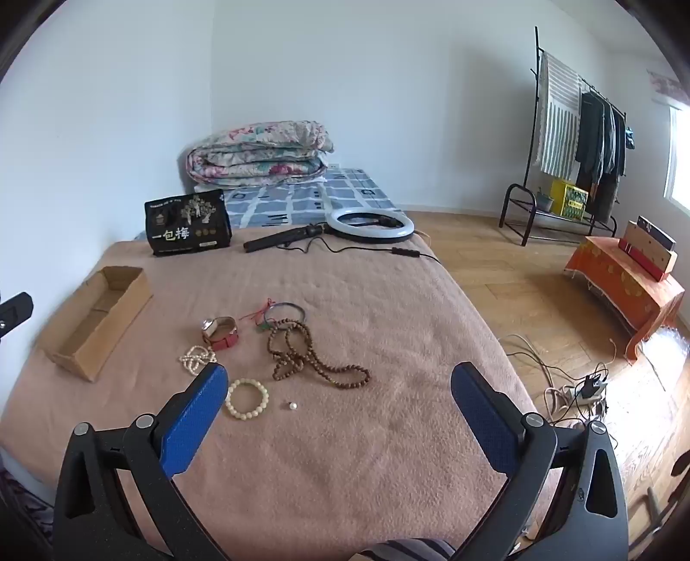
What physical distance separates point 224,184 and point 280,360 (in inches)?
44.79

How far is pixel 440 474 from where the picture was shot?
22.1 centimetres

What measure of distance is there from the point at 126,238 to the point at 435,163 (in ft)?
6.191

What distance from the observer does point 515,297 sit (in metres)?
1.035

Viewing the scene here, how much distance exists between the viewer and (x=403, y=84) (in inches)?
52.76

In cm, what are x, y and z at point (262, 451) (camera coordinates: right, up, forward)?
(-8.5, -18.2, 24.5)

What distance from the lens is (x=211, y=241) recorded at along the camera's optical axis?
2.041 feet

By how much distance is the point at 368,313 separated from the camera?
44.3 cm

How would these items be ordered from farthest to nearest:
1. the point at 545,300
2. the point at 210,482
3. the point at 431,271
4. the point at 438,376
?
the point at 545,300, the point at 431,271, the point at 438,376, the point at 210,482

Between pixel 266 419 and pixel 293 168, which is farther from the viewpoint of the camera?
pixel 293 168

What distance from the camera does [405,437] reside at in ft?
0.867

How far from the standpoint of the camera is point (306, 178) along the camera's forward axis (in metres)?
1.245

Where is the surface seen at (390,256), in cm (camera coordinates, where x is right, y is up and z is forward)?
(12.0, 7.1, 61.2)

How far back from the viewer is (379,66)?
4.135 feet

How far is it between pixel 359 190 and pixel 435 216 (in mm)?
884

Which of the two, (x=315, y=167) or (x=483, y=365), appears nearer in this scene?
(x=483, y=365)

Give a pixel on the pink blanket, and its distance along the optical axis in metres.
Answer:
(345, 452), 0.250 metres

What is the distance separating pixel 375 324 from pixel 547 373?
2.404 feet
